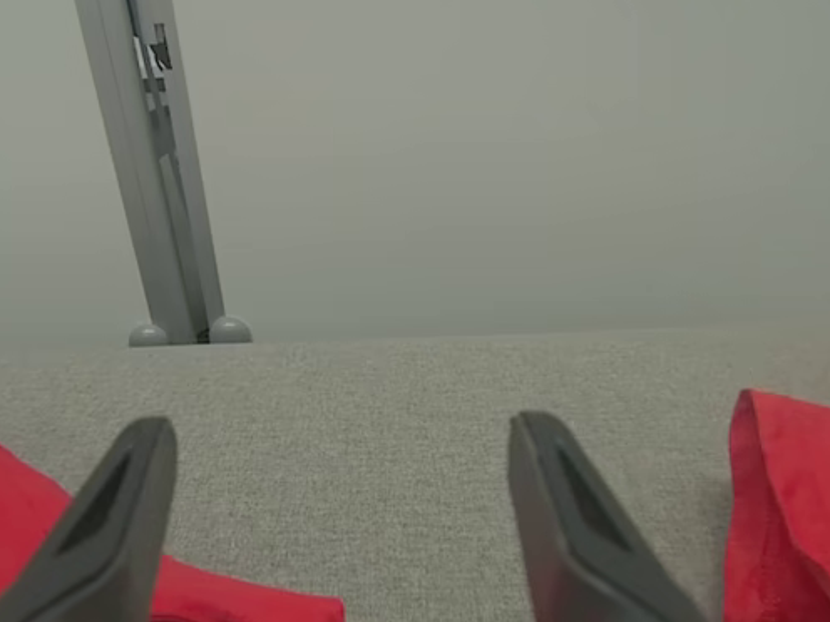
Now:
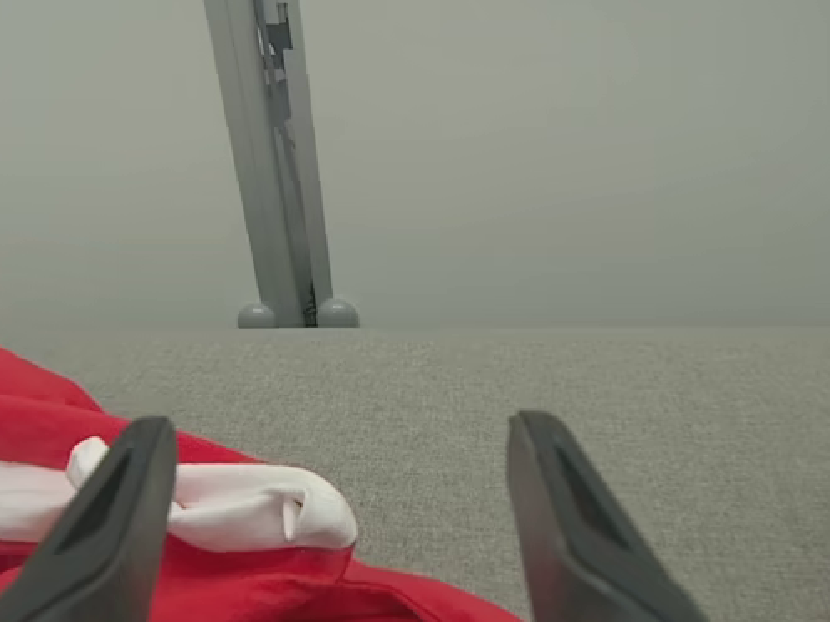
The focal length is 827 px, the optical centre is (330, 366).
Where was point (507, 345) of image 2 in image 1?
[383, 355]
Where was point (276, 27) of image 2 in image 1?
[155, 48]
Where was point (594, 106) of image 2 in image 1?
[468, 124]
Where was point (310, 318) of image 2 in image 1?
[202, 336]
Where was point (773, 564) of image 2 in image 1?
hidden
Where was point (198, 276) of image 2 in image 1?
[86, 298]
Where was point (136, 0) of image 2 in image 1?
[11, 21]
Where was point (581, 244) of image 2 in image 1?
[463, 258]
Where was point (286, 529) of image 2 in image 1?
hidden
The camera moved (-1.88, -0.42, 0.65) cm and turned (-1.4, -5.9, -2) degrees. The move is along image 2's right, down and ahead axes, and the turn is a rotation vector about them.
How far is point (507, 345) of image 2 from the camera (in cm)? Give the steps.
Same point in image 1: (383, 355)
Lens distortion: small
With the camera's turn undone = (383, 355) rotated by (1.4, 5.9, 2) degrees = (470, 338)
Parallax in x = 470 - 507 = -37 px
Pixels from centre = 470 - 330 = 140 px
Depth = (focal length * move right - pixels from centre * move ahead) / parallax = (827 * (-1.88) - 140 * 0.65) / (-37) = (-1554.76 - 91) / (-37) = -1645.76 / (-37) = 44.5 cm
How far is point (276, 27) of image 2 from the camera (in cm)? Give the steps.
Same point in image 1: (155, 48)
Lens distortion: small
With the camera's turn undone = (155, 48) rotated by (1.4, 5.9, 2) degrees = (253, 25)
Parallax in x = 253 - 276 = -23 px
Pixels from centre = 253 - 330 = -77 px
Depth = (focal length * move right - pixels from centre * move ahead) / parallax = (827 * (-1.88) - (-77) * 0.65) / (-23) = (-1554.76 - (-50.05)) / (-23) = -1504.71 / (-23) = 65.4 cm
